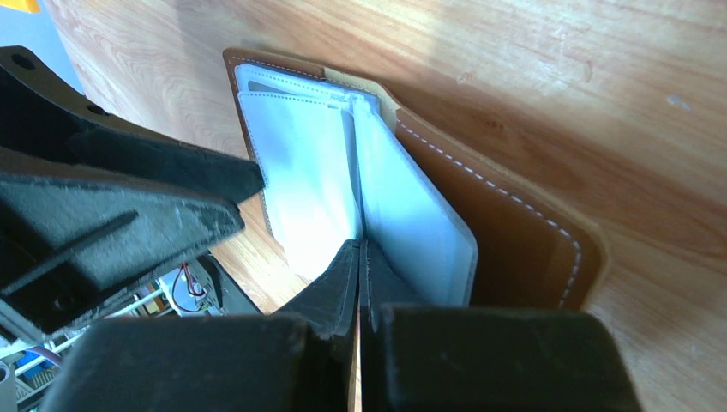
| lens-to-point (342, 265) distance (inches) | 4.3 |
| greater camera distance (point (140, 100), point (298, 262)) | point (140, 100) |
| distance from point (245, 245) to point (298, 262) (inches) | 4.1 |
| distance from camera to point (245, 245) (inches) | 11.1 |
| point (52, 110) range from camera (inches) | 5.8 |
| depth to point (23, 88) (inches) | 5.6 |
